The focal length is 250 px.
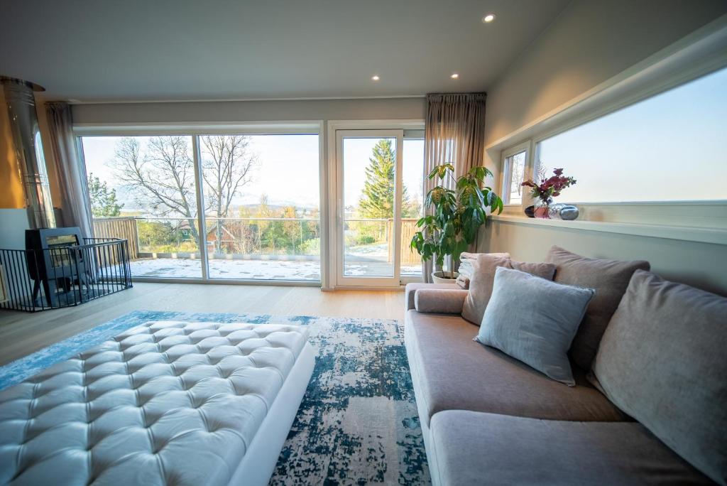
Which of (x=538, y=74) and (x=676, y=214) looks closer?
(x=676, y=214)

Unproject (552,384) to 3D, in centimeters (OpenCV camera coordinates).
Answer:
(79, 59, 104)

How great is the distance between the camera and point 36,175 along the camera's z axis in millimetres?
3035

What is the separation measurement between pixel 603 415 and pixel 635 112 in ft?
5.31

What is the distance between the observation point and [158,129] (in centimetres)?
358

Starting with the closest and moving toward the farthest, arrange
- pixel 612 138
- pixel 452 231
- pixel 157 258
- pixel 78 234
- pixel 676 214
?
pixel 676 214
pixel 612 138
pixel 452 231
pixel 78 234
pixel 157 258

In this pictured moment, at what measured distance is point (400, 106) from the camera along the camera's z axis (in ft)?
10.6

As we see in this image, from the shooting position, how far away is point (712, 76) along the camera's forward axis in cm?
110

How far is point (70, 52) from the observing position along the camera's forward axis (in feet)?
7.58

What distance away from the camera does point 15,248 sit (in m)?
3.07

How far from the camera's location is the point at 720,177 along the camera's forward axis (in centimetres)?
107

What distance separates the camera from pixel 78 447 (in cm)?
79

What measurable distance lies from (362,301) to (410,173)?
6.12ft

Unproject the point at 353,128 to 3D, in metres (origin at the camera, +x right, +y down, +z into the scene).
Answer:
(-0.14, -1.55, 3.37)

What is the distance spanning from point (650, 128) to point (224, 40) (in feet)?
10.1

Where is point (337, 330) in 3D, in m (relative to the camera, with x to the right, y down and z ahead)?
(-0.25, 0.84, 2.38)

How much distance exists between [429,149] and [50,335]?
171 inches

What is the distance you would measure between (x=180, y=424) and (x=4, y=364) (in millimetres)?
2246

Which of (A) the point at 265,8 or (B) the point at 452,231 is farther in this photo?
(B) the point at 452,231

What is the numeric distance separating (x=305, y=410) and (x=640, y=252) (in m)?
2.01

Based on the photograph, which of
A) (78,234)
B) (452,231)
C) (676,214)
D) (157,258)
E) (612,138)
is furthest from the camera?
(157,258)

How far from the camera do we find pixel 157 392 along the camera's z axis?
3.39 feet

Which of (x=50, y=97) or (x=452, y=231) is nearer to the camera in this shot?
(x=452, y=231)
